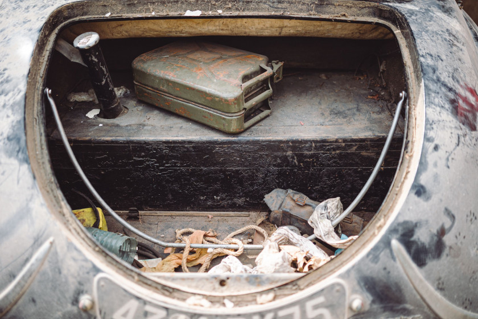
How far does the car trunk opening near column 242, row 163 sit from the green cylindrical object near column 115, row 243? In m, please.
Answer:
approximately 0.410 metres
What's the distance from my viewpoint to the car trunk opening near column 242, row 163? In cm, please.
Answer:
approximately 139.1 centimetres
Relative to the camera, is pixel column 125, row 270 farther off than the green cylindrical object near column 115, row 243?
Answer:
no
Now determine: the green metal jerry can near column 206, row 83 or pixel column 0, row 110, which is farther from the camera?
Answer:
the green metal jerry can near column 206, row 83
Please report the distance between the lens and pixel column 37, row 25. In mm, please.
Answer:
approximately 1161 millimetres
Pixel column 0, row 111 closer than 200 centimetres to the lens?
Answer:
yes
